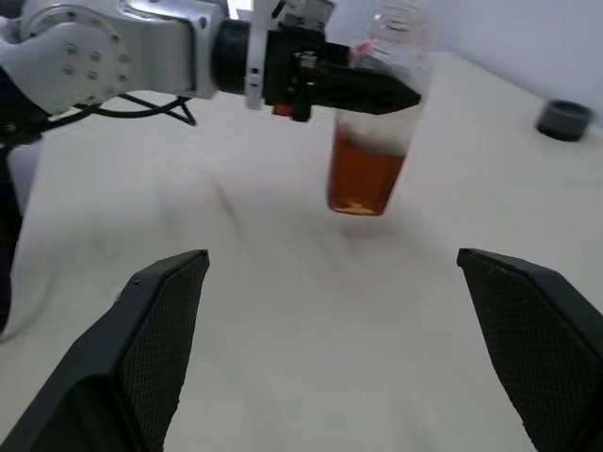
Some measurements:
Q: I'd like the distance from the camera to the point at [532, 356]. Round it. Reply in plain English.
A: The camera sees the point at [532, 356] at a depth of 3 inches.
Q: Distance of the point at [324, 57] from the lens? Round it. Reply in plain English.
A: The point at [324, 57] has a depth from the camera of 10 inches.
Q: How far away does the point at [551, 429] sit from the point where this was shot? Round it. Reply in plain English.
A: The camera sees the point at [551, 429] at a depth of 3 inches.
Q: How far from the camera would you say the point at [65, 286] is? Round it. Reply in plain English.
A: Along the camera's viewing axis, the point at [65, 286] is 12 inches out.
